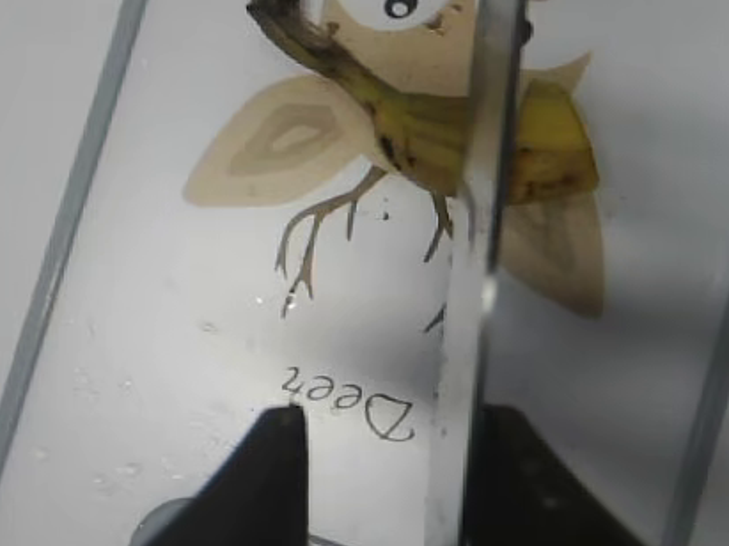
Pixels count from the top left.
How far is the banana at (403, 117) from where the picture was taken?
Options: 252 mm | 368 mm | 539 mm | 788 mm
252 mm
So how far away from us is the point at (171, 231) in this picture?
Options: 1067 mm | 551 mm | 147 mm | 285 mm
285 mm
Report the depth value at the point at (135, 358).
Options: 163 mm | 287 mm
287 mm
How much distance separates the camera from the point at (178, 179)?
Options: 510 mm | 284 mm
284 mm
